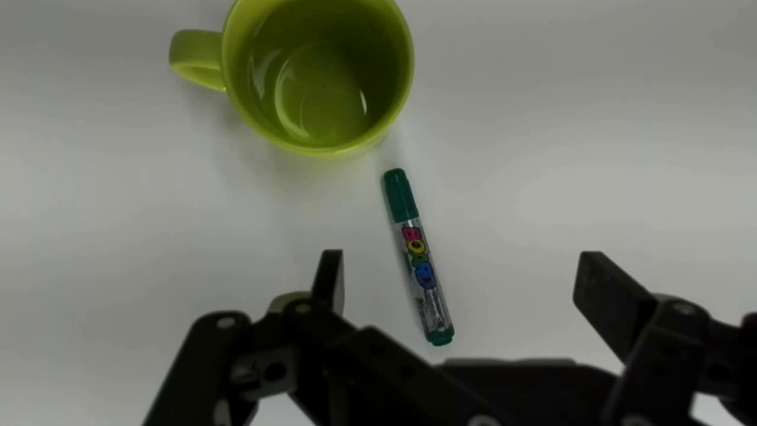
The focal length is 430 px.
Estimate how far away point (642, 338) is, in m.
0.096
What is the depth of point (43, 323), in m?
0.291
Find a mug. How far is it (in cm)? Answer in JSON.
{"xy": [319, 89], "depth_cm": 27.4}
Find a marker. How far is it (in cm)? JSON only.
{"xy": [419, 257], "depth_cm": 27.8}
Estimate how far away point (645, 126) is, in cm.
29.4
